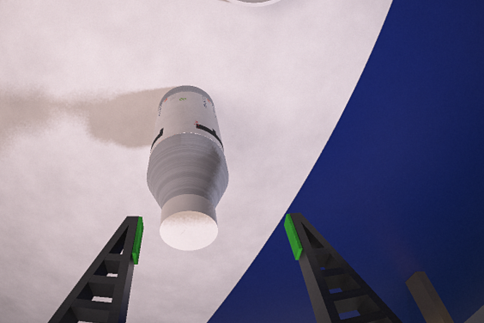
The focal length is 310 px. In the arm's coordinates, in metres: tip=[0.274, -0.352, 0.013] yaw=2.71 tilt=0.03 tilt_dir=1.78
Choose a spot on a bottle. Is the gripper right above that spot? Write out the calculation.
Bottle: pixel (187, 167)
Spot straight below the gripper: (206, 150)
Offset right in the picture ≈ -0.012 m
Offset up in the picture ≈ -0.003 m
Picture right, in the arm's axes = (cos(yaw), sin(yaw)) = (cos(2.71), sin(2.71)) = (-0.908, 0.418)
Picture up, in the arm's axes = (-sin(yaw), cos(yaw)) = (-0.418, -0.908)
Move = offset right · picture right + offset up · picture up = -0.012 · (-0.908, 0.418) + (-0.003) · (-0.418, -0.908) = (0.012, -0.002) m
Goal = tip + move = (0.274, -0.352) + (0.012, -0.002) = (0.286, -0.354) m
Length of the move = √(0.012² + (-0.002)²) = 0.012 m
Lined up (within 0.02 m)? 0.012 < 0.02, so yes
